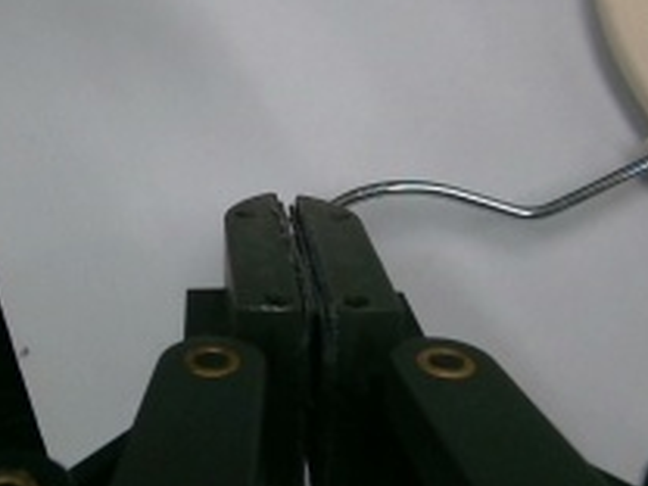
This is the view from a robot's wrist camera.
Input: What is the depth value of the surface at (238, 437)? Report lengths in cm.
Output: Approximately 5.8cm.
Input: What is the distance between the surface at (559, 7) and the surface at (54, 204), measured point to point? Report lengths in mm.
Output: Roughly 111mm in a straight line.
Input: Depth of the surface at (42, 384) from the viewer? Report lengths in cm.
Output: 11.2cm.
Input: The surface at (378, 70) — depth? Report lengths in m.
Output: Depth: 0.140m.
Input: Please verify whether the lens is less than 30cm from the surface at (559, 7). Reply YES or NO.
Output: YES
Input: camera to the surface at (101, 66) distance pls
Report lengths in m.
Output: About 0.137m.
